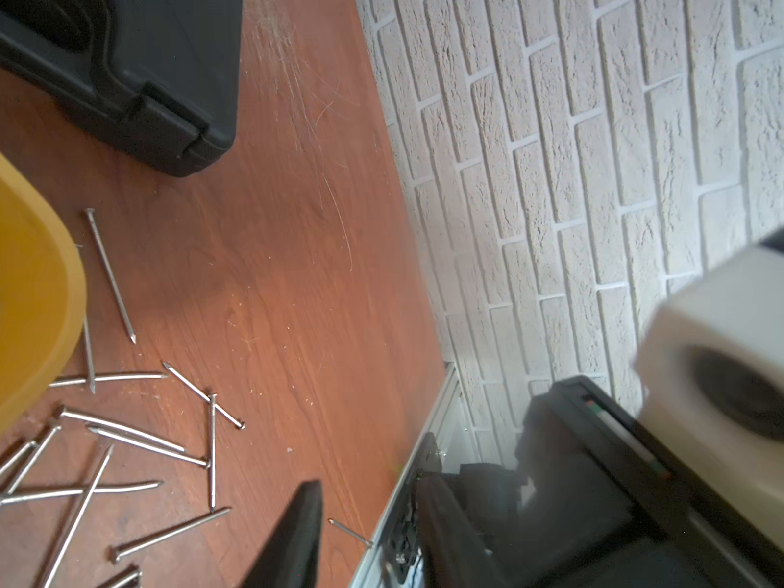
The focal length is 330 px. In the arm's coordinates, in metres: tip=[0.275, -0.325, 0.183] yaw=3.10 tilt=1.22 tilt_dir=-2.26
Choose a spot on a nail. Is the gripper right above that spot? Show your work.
Nail: at (88, 211)
Spot straight below the gripper: (106, 469)
Gap right in the picture ≈ -0.043 m
Gap up in the picture ≈ 0.125 m
Picture right, in the arm's axes = (cos(yaw), sin(yaw)) = (cos(3.10), sin(3.10)) = (-0.999, 0.042)
Picture up, in the arm's axes = (-sin(yaw), cos(yaw)) = (-0.042, -0.999)
Move = gap right × picture right + gap up × picture up = -0.043 × (-0.999, 0.042) + 0.125 × (-0.042, -0.999) = (0.038, -0.127) m
Goal = tip + move = (0.275, -0.325) + (0.038, -0.127) = (0.313, -0.452) m
Length of the move = √(0.038² + (-0.127)²) = 0.133 m
Lined up (within 0.02 m)? 0.133 ≥ 0.02, so no
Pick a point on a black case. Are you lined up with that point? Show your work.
Black case: at (137, 64)
Spot straight below the gripper: (106, 469)
Gap right in the picture ≈ -0.058 m, ignoring height (the point only appears right of the landing spot because of the viewpoint)
Gap up in the picture ≈ 0.171 m
Picture right, in the arm's axes = (cos(yaw), sin(yaw)) = (cos(3.10), sin(3.10)) = (-0.999, 0.042)
Picture up, in the arm's axes = (-sin(yaw), cos(yaw)) = (-0.042, -0.999)
Move = gap right × picture right + gap up × picture up = -0.058 × (-0.999, 0.042) + 0.171 × (-0.042, -0.999) = (0.051, -0.173) m
Goal = tip + move = (0.275, -0.325) + (0.051, -0.173) = (0.326, -0.498) m
Length of the move = √(0.051² + (-0.173)²) = 0.180 m
Lined up (within 0.02 m)? 0.180 ≥ 0.02, so no
